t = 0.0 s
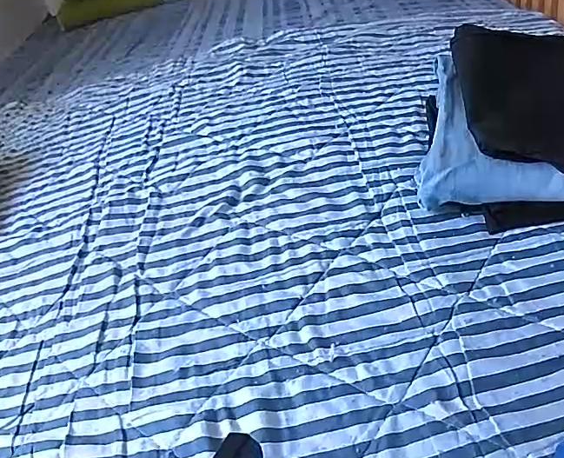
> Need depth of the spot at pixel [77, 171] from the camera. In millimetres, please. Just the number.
638
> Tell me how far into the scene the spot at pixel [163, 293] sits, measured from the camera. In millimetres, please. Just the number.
418
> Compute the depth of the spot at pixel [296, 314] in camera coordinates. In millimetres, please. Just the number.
365
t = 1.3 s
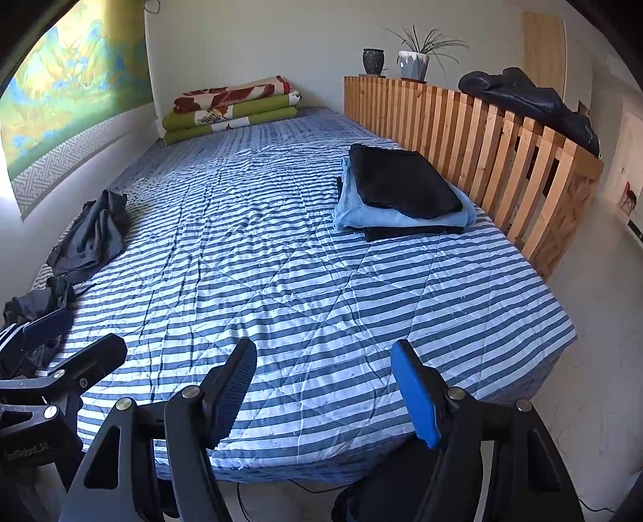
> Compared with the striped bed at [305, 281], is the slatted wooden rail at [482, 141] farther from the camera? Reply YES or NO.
YES
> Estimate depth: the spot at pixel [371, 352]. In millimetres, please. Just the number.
269
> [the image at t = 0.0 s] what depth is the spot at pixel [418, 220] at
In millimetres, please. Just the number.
418
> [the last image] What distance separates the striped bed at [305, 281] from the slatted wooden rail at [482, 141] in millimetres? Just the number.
530
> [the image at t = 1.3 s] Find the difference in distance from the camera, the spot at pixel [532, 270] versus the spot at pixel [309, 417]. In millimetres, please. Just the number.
119
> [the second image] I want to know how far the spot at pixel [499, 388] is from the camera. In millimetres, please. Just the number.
217
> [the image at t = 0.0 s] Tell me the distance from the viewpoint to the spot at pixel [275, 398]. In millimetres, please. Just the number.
313
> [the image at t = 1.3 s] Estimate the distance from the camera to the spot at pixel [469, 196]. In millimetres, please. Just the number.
542
